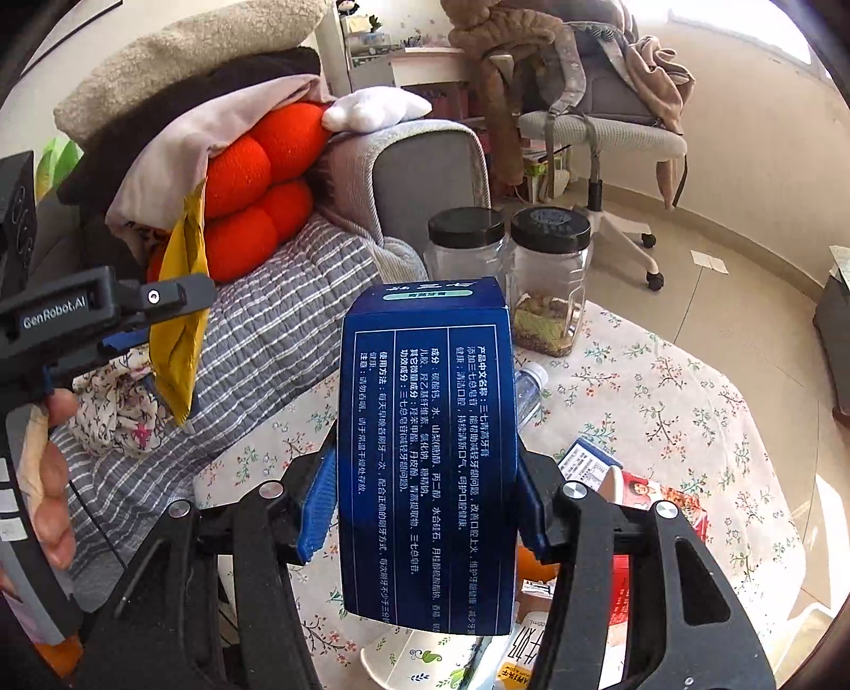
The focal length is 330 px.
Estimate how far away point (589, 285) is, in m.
0.91
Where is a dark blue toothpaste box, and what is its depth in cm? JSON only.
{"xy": [426, 470], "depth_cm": 9.4}
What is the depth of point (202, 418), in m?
0.34
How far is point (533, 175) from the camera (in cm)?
136.5
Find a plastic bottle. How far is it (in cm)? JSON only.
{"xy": [529, 381], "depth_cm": 32.8}
